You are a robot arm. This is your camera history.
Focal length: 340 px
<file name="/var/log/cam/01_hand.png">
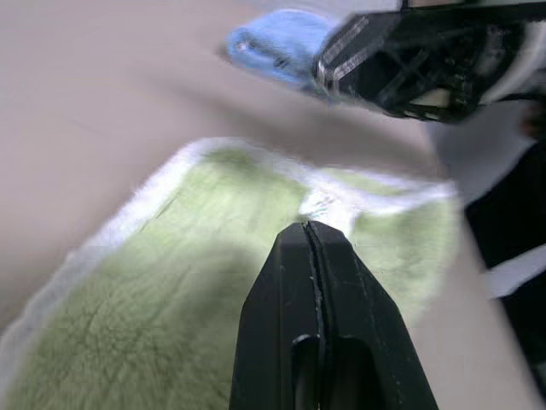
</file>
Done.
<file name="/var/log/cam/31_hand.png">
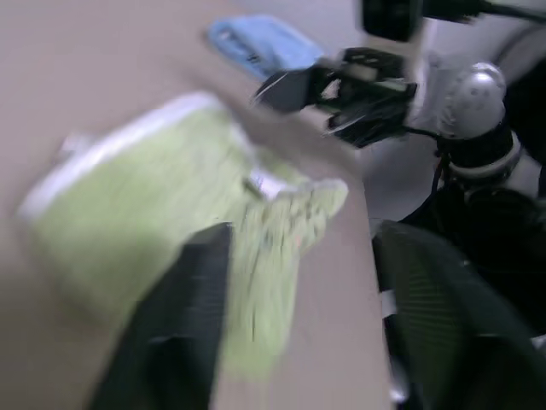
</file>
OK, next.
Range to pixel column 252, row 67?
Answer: 45.7cm.
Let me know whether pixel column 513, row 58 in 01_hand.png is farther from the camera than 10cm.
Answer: Yes.
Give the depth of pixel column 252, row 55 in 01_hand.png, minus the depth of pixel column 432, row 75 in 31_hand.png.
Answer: 8.6cm.
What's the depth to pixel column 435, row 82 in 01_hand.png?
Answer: 14.9cm.
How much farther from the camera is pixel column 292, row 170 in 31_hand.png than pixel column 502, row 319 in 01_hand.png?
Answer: 9.4cm.
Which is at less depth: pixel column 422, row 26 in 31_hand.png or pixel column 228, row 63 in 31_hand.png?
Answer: Pixel column 422, row 26 in 31_hand.png.
